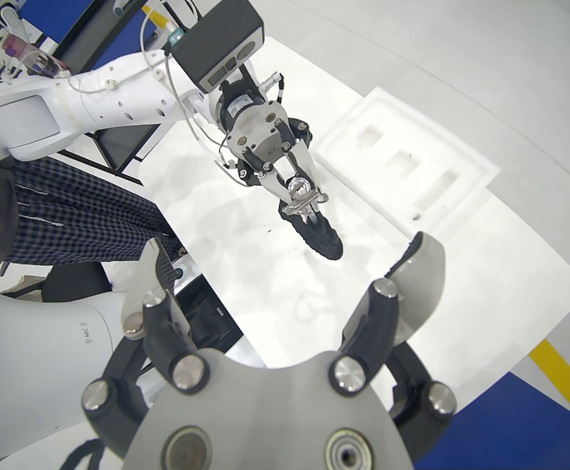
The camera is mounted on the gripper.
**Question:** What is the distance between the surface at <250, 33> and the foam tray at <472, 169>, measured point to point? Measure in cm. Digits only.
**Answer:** 46.6

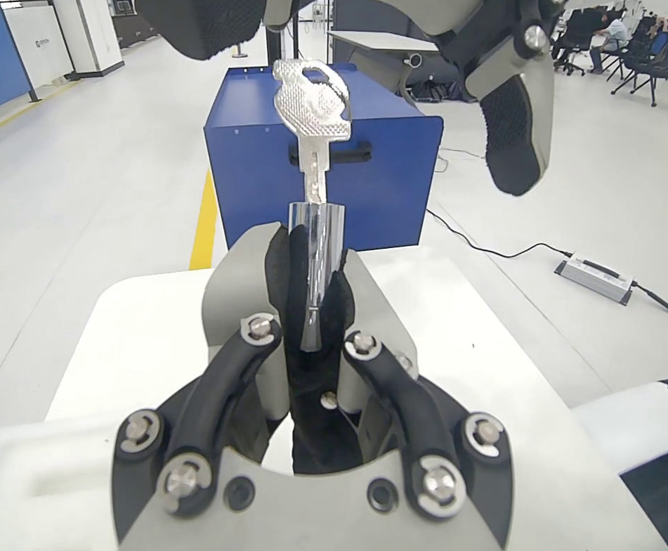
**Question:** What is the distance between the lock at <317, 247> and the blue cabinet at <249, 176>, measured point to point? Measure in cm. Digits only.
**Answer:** 50.7

